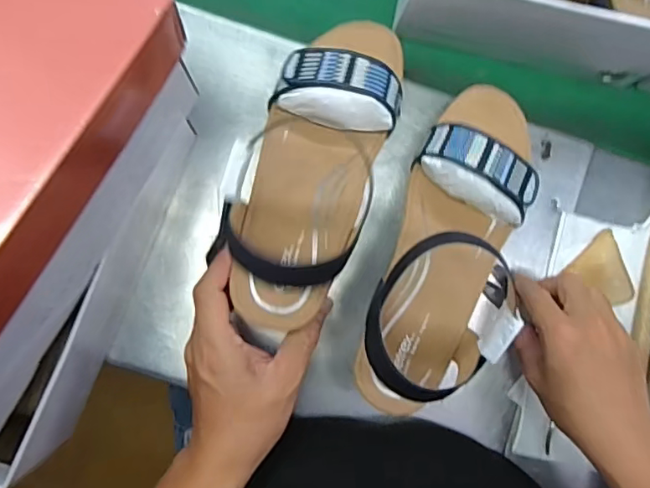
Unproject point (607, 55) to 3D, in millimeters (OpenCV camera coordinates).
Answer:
(227, -151, 433)

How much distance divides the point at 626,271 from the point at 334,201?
0.899ft

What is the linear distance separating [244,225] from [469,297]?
167 millimetres

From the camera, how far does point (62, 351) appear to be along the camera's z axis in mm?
324

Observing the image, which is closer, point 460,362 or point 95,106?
point 95,106

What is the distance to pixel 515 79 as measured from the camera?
0.476m

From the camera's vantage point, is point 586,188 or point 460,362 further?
point 586,188

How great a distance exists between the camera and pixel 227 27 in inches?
17.59

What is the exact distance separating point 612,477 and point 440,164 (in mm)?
234

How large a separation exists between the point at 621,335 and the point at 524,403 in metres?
0.106

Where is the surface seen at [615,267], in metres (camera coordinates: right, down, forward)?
(0.244, 0.019, 0.454)

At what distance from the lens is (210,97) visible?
44.5 centimetres

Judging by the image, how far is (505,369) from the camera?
45.3cm

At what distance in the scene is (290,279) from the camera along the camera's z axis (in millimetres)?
308

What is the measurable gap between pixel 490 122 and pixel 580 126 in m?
0.138

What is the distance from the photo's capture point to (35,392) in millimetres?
322

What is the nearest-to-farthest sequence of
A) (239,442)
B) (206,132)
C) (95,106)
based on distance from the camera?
(95,106) → (239,442) → (206,132)

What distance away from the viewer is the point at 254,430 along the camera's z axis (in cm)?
33.3

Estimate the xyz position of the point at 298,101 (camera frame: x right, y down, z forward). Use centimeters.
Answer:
(-1.9, -10.2, 38.6)

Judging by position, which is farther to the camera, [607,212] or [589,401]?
[607,212]

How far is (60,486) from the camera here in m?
1.283

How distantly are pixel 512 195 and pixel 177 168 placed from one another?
0.841ft

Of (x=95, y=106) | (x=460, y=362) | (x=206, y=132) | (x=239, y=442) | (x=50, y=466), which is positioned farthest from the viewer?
(x=50, y=466)
